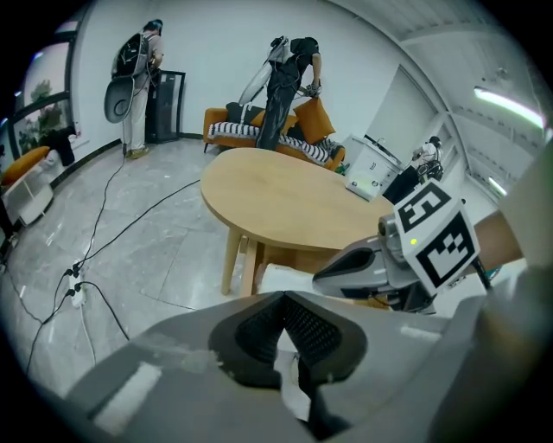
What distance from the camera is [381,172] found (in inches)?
66.96

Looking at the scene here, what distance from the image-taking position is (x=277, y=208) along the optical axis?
251 millimetres

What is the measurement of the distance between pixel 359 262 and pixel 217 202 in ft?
0.795

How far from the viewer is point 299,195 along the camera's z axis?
0.316 m

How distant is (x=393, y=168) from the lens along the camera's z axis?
5.330ft

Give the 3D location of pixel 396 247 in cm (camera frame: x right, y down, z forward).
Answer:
(12.1, 2.5, 10.9)

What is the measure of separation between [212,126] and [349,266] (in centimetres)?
167.0

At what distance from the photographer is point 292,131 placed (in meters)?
1.501

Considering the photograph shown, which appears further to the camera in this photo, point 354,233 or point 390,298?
point 354,233

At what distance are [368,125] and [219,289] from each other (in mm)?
2734

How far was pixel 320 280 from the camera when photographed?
0.539 feet

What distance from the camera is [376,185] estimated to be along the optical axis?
17.91 inches

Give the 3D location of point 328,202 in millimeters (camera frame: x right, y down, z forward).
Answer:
(134, -61, 343)

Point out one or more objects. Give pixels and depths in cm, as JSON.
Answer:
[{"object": "packet", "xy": [368, 179], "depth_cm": 45.6}, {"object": "orange sofa", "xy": [212, 118], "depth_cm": 108.3}]

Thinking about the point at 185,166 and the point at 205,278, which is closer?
the point at 205,278

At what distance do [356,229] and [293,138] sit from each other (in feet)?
5.150

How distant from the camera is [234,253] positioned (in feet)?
1.146

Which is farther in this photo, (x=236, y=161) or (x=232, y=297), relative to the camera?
(x=232, y=297)
